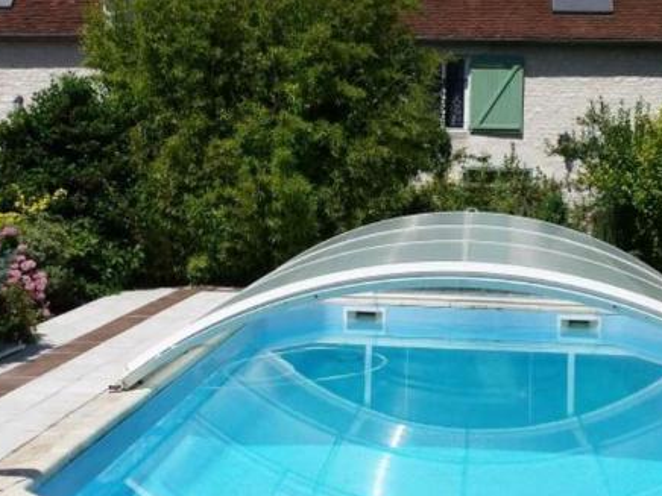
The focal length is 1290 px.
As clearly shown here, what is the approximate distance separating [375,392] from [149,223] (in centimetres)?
556

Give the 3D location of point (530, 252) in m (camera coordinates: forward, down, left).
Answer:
(9.90, 0.03, -1.52)

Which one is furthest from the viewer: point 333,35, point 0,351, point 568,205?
point 568,205

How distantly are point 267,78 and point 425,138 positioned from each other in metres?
2.23

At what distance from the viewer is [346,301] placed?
15205mm

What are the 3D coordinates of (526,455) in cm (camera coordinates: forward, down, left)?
(973, 153, -144)

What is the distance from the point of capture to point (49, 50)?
2139cm

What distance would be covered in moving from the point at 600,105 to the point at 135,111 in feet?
27.6

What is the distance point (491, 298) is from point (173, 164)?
4.35 m

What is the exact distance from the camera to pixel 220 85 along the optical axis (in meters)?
16.2

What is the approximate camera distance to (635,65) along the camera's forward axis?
2123 cm

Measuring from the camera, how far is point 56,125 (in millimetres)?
15356

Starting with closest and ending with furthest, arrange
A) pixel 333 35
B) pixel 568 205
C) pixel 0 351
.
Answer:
pixel 0 351 < pixel 333 35 < pixel 568 205

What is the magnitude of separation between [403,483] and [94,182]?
768 cm

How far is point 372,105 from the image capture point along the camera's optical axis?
16429mm

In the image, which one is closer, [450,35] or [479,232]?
[479,232]

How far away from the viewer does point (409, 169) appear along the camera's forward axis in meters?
16.9

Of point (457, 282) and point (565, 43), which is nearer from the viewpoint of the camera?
point (457, 282)

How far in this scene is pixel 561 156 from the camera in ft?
69.8

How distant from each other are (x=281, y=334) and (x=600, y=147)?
7.53m

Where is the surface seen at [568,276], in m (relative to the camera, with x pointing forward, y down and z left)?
(9.11, 0.20, -1.66)

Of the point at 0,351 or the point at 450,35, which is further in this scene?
the point at 450,35

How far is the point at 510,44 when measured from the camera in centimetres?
2116
